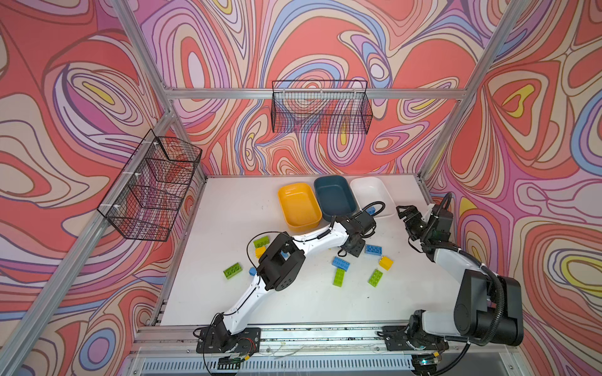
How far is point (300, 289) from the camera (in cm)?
87.3
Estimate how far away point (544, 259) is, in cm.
64.0
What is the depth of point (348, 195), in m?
1.083
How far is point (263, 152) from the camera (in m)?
1.174
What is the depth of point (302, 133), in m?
1.108
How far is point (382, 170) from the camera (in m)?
1.289
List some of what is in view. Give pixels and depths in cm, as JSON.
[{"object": "yellow lego", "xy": [385, 262], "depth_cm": 90.9}]
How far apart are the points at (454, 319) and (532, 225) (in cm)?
43.8
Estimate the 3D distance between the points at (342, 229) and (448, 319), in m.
0.322
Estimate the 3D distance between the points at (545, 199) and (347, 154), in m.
0.749
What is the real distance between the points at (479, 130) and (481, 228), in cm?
37.1
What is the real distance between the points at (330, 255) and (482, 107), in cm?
81.6
